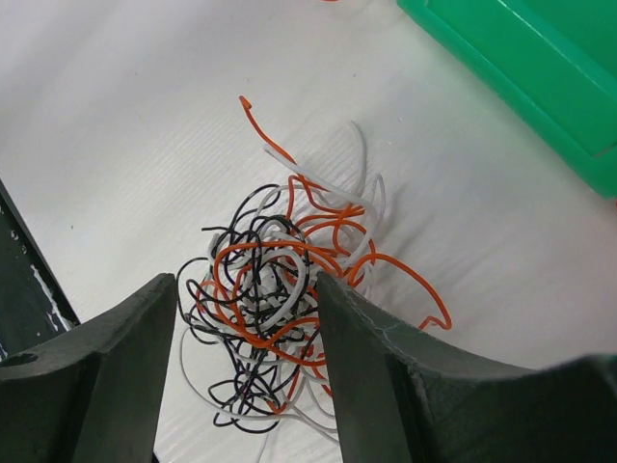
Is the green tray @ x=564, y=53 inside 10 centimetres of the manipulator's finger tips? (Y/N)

N

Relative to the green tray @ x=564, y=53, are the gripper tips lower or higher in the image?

lower

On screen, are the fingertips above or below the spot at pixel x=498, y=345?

above

